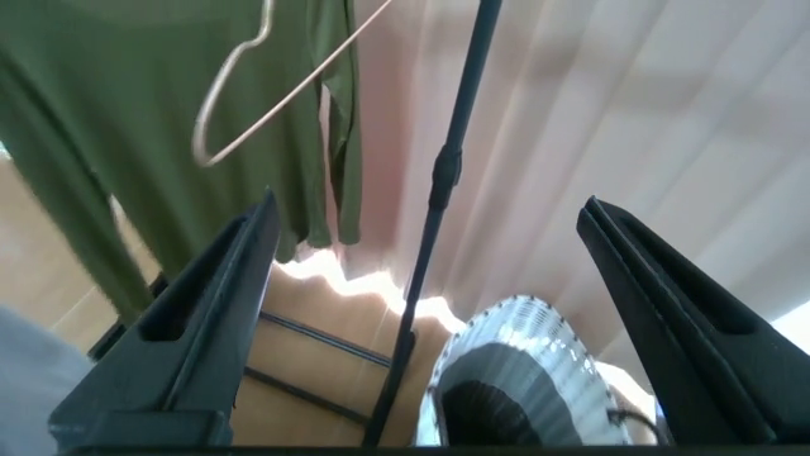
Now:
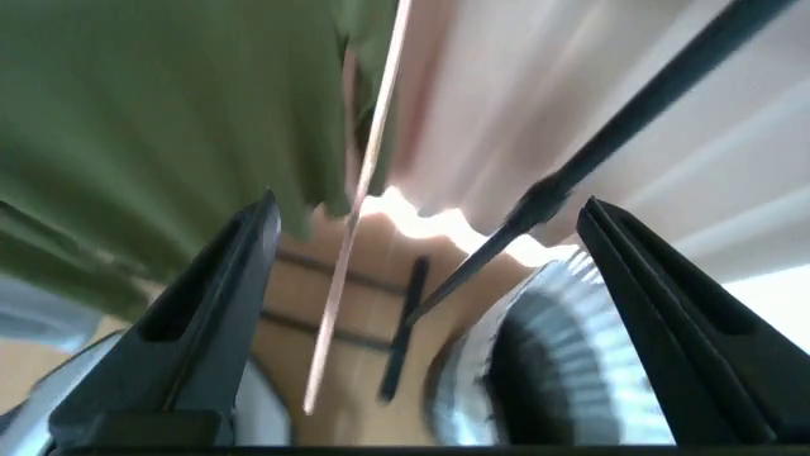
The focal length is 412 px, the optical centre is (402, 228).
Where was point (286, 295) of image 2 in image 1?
[273, 359]
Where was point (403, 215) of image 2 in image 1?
[392, 295]
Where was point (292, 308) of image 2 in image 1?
[278, 370]
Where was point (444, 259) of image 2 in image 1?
[431, 336]
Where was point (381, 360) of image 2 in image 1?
[358, 432]
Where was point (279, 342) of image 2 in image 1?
[258, 404]
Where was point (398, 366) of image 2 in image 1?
[376, 442]
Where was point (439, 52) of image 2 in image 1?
[411, 128]
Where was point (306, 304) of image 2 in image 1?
[291, 369]
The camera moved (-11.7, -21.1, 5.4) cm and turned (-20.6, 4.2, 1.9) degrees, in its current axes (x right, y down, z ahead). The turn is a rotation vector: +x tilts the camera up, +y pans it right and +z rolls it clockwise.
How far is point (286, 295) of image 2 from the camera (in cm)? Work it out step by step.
Same point in image 1: (273, 359)
Lens distortion: small
Corrected for the turn = (273, 359) rotated by (20.6, -4.2, -1.9) degrees = (248, 213)
Parallax in y = 213 − 295 = -82 px
Pixels from centre = 213 − 228 = -15 px
Depth = (focal length × move down − pixels from centre × move ahead) / parallax = (412 × (-21.1) − (-15) × 5.4) / (-82) = (-8693.2 − (-81)) / (-82) = -8612.2 / (-82) = 105.0 cm
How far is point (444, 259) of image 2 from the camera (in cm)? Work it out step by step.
Same point in image 1: (431, 336)
Lens distortion: small
Corrected for the turn = (431, 336) rotated by (20.6, -4.2, -1.9) degrees = (401, 185)
Parallax in y = 185 − 259 = -74 px
Pixels from centre = 185 − 228 = -43 px
Depth = (focal length × move down − pixels from centre × move ahead) / parallax = (412 × (-21.1) − (-43) × 5.4) / (-74) = (-8693.2 − (-232.2)) / (-74) = -8461 / (-74) = 114.3 cm
